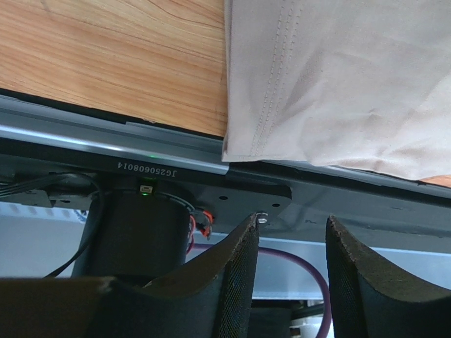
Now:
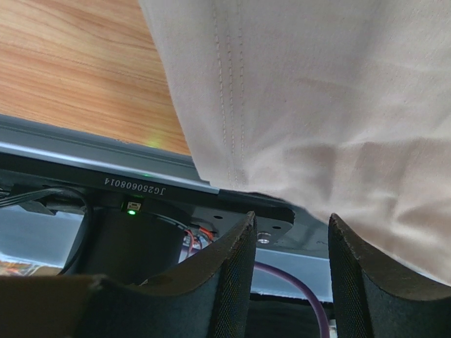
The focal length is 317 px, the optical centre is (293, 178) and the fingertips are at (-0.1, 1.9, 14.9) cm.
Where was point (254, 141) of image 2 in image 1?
[286, 109]
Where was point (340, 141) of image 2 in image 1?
[354, 108]
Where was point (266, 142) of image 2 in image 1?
[295, 109]
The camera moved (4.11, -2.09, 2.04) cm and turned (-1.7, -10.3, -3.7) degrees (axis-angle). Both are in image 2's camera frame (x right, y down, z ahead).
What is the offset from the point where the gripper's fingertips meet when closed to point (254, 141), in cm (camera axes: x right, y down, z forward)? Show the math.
Match in image 1: (286, 109)
Lens distortion: small
Without the rotation = (286, 109) rotated by (1.7, 10.3, 3.7) degrees = (348, 100)
Parallax in x = 348 − 254 = 94 px
Pixels from centre = 348 − 293 = 55 px
Depth = (focal length × move right − pixels from centre × move ahead) / parallax = (317 × 4.11 − 55 × 2.04) / 94 = (1302.87 − 112.2) / 94 = 1190.67 / 94 = 12.7 cm
Right of the camera = (x − centre x) × depth / focal length = (254 − 293) × 12.7 / 317 = -1.6 cm
Down from the camera = (y − centre y) × depth / focal length = (141 − 178) × 12.7 / 317 = -1.5 cm
From the fingertips = (right, down, depth) − fingertips = (-1.6, -1.5, 12.7) − (-0.1, 1.9, 14.9) = (-1.5, -3.4, -2.2) cm
Would the fingertips close on that exact spot? no
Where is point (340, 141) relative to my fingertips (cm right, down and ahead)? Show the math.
Match in image 1: (354, 108)
Lens distortion: small
Without the rotation = (354, 108) rotated by (1.7, 10.3, 3.7) degrees = (422, 100)
Parallax in x = 422 − 340 = 82 px
Pixels from centre = 422 − 293 = 129 px
Depth = (focal length × move right − pixels from centre × move ahead) / parallax = (317 × 4.11 − 129 × 2.04) / 82 = (1302.87 − 263.16) / 82 = 1039.71 / 82 = 12.7 cm
Right of the camera = (x − centre x) × depth / focal length = (340 − 293) × 12.7 / 317 = 1.9 cm
Down from the camera = (y − centre y) × depth / focal length = (141 − 178) × 12.7 / 317 = -1.5 cm
From the fingertips = (right, down, depth) − fingertips = (1.9, -1.5, 12.7) − (-0.1, 1.9, 14.9) = (2.0, -3.4, -2.2) cm
Would the fingertips close on that exact spot? no
